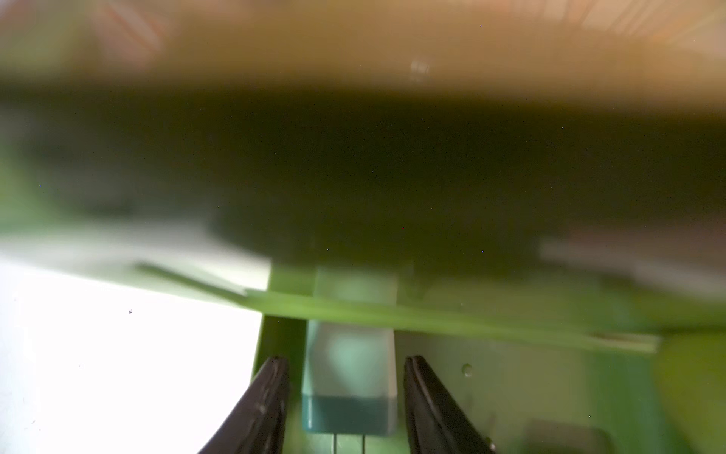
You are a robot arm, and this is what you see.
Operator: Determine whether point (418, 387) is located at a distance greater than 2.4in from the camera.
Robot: yes
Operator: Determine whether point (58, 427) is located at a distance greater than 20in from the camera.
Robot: no
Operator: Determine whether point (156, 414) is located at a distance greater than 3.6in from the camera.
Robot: yes
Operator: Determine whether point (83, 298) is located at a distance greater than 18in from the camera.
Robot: no
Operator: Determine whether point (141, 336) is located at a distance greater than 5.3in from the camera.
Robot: yes
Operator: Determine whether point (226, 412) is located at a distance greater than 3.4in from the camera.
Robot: yes
